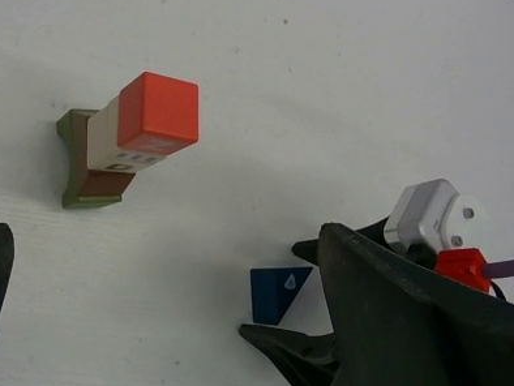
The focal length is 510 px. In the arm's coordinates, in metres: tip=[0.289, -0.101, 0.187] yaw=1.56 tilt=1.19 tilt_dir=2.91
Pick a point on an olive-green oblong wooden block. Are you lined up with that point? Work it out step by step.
Olive-green oblong wooden block: at (76, 164)
Going straight down, the gripper lands at: (16, 292)
Error right in the picture ≈ 0.021 m
Error up in the picture ≈ 0.074 m
Picture right, in the arm's axes = (cos(yaw), sin(yaw)) = (cos(1.56), sin(1.56)) = (0.011, 1.000)
Picture up, in the arm's axes = (-sin(yaw), cos(yaw)) = (-1.000, 0.011)
Move = error right · picture right + error up · picture up = 0.021 · (0.011, 1.000) + 0.074 · (-1.000, 0.011) = (-0.074, 0.022) m
Target = tip + move = (0.289, -0.101) + (-0.074, 0.022) = (0.215, -0.079) m
Length of the move = √((-0.074)² + 0.022²) = 0.077 m
Lined up (within 0.02 m)? 0.077 ≥ 0.02, so no
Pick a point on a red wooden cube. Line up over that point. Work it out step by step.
Red wooden cube: at (158, 110)
Going straight down, the gripper lands at: (16, 292)
Error right in the picture ≈ 0.028 m
Error up in the picture ≈ 0.075 m
Picture right, in the arm's axes = (cos(yaw), sin(yaw)) = (cos(1.56), sin(1.56)) = (0.011, 1.000)
Picture up, in the arm's axes = (-sin(yaw), cos(yaw)) = (-1.000, 0.011)
Move = error right · picture right + error up · picture up = 0.028 · (0.011, 1.000) + 0.075 · (-1.000, 0.011) = (-0.075, 0.029) m
Target = tip + move = (0.289, -0.101) + (-0.075, 0.029) = (0.214, -0.072) m
Length of the move = √((-0.075)² + 0.029²) = 0.080 m
Lined up already (within 0.02 m)? 0.080 ≥ 0.02, so no
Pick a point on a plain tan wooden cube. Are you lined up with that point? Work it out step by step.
Plain tan wooden cube: at (105, 134)
Going straight down, the gripper lands at: (16, 292)
Error right in the picture ≈ 0.020 m
Error up in the picture ≈ 0.077 m
Picture right, in the arm's axes = (cos(yaw), sin(yaw)) = (cos(1.56), sin(1.56)) = (0.011, 1.000)
Picture up, in the arm's axes = (-sin(yaw), cos(yaw)) = (-1.000, 0.011)
Move = error right · picture right + error up · picture up = 0.020 · (0.011, 1.000) + 0.077 · (-1.000, 0.011) = (-0.077, 0.021) m
Target = tip + move = (0.289, -0.101) + (-0.077, 0.021) = (0.212, -0.080) m
Length of the move = √((-0.077)² + 0.021²) = 0.080 m
Lined up (within 0.02 m)? 0.080 ≥ 0.02, so no
